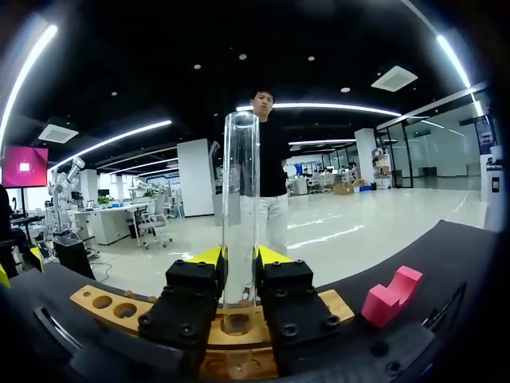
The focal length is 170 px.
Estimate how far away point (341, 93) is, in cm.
317.4
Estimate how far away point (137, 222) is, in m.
2.81
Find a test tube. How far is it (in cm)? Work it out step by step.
Position in the image: (241, 187)
Edges: (222, 223), (257, 223)
Size in pixels = 257 - 222 = 35 px
Actual size: about 1.9 cm
Distance from the camera = focal length * actual size / size in pixels = 170 * 1.9 / 35 = 9.2 cm
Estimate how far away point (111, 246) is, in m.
2.37
